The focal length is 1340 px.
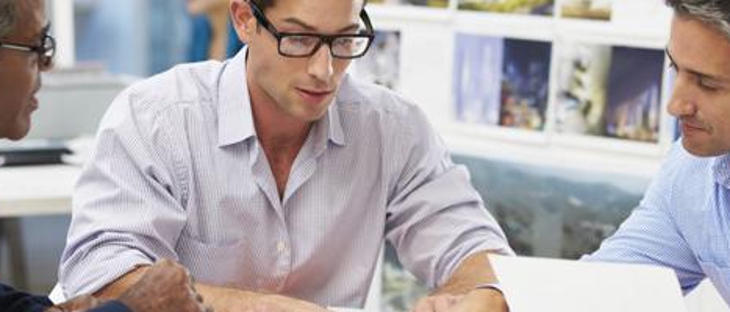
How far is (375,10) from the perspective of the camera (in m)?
3.23

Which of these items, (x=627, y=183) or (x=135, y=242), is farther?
(x=627, y=183)

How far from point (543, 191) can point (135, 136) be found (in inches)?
48.5

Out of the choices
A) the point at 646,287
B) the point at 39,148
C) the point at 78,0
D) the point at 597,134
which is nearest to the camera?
the point at 646,287

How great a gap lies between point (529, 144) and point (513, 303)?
136cm

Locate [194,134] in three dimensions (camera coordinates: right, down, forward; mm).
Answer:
(-268, -33, 2101)

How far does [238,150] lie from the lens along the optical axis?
83.1 inches

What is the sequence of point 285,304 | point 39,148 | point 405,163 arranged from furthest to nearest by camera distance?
point 39,148 > point 405,163 > point 285,304

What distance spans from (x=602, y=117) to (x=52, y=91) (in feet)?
5.74

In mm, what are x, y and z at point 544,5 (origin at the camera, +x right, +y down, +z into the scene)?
(391, -328, 2912)

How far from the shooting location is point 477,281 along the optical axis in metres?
2.08

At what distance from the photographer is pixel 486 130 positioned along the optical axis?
306cm

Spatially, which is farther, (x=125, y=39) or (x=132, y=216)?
(x=125, y=39)

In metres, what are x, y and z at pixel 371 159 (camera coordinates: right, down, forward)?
(0.01, 0.01, 2.22)

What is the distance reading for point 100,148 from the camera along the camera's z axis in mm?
2071

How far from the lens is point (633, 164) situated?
2.82m

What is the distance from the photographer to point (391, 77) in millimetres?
3248

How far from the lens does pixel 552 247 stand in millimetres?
3099

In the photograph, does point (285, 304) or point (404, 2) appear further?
point (404, 2)

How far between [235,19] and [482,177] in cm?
115

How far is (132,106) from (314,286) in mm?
422

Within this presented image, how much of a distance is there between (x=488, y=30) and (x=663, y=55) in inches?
17.2

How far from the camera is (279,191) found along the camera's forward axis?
215 cm
